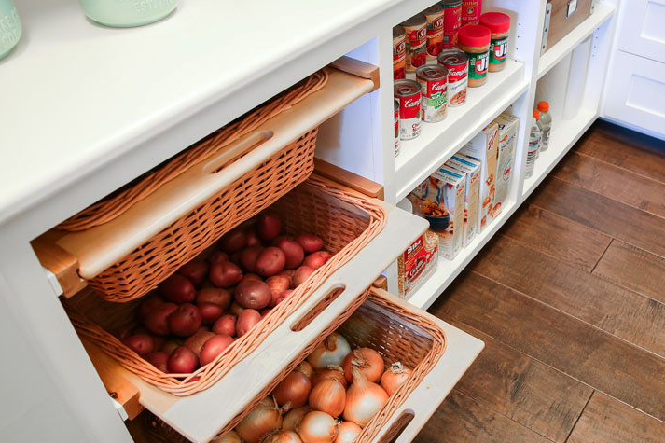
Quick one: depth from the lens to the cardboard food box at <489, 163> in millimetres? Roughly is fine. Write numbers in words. one thousand five hundred fifty millimetres
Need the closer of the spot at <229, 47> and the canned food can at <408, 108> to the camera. the spot at <229, 47>
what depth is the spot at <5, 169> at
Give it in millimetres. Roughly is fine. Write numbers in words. seven hundred ninety-six millimetres
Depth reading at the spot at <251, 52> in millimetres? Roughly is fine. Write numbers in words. nine hundred forty-one millimetres
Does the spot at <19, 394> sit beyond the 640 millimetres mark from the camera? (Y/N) Y
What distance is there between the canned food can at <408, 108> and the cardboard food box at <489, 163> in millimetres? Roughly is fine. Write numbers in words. two hundred ninety-eight millimetres
